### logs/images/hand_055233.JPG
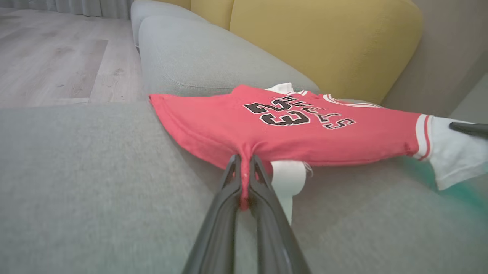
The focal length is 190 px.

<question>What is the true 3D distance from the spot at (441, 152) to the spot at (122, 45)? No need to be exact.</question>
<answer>223 cm</answer>
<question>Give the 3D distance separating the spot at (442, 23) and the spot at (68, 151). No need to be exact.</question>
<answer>108 cm</answer>
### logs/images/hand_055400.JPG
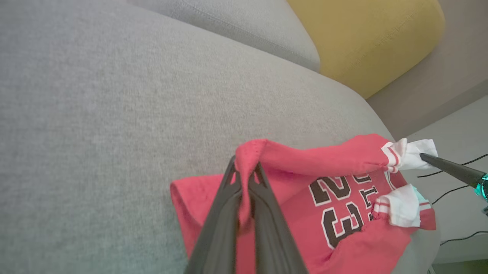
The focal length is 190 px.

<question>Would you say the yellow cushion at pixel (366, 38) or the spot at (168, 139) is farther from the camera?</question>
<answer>The yellow cushion at pixel (366, 38)</answer>
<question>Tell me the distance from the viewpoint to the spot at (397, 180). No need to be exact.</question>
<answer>33 cm</answer>
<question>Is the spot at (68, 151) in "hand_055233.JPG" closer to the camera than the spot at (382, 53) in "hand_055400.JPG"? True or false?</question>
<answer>True</answer>
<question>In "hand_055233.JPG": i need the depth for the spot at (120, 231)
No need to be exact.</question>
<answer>12 cm</answer>
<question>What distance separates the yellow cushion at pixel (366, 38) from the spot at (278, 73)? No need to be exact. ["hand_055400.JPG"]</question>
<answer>52 cm</answer>
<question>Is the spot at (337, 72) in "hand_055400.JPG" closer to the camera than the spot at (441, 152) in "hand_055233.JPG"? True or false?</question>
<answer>False</answer>
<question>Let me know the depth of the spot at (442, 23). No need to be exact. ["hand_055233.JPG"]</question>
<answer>61 cm</answer>
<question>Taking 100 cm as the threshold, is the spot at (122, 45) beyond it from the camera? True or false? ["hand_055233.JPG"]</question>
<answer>True</answer>
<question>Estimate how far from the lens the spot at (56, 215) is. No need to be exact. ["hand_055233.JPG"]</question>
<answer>12 cm</answer>
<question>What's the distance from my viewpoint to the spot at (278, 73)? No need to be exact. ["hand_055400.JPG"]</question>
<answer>32 cm</answer>
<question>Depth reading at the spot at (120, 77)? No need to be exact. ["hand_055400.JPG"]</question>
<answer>16 cm</answer>
